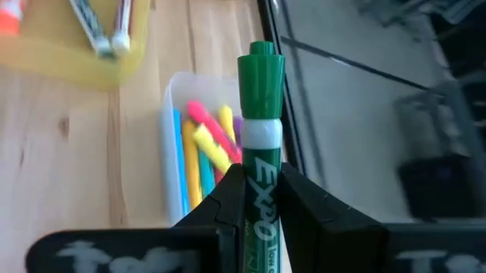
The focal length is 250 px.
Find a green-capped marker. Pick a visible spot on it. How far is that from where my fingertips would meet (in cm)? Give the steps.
Where the fingertips would meet: pixel (265, 177), depth ≈ 10.9 cm
Green-capped marker: pixel (262, 64), depth ≈ 9.4 cm
Ahead = object depth - fingertip depth = 9.4 - 10.9 = -1.5 cm
Right of the fingertips ≈ -0.3 cm
Down from the fingertips ≈ -4.5 cm
Straight-line distance = sqrt(ahead^2 + right^2 + down^2) = sqrt((-1.5)^2 + (-0.3)^2 + (-4.5)^2) = 4.8 cm
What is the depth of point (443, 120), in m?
2.808
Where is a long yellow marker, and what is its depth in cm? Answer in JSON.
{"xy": [187, 125], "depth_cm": 28.0}
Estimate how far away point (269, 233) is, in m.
0.098
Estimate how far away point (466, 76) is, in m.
2.737
